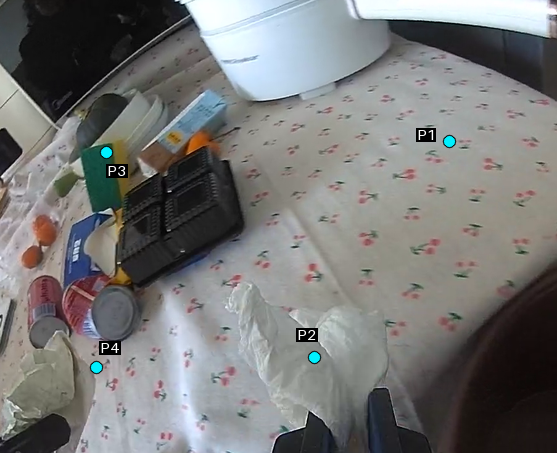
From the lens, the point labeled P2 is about 107 mm away.
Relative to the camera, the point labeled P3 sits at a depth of 440 mm.
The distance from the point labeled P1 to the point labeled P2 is 245 mm.
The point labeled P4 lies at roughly 324 mm from the camera.
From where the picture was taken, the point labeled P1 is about 285 mm away.
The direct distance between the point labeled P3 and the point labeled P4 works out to 256 mm.
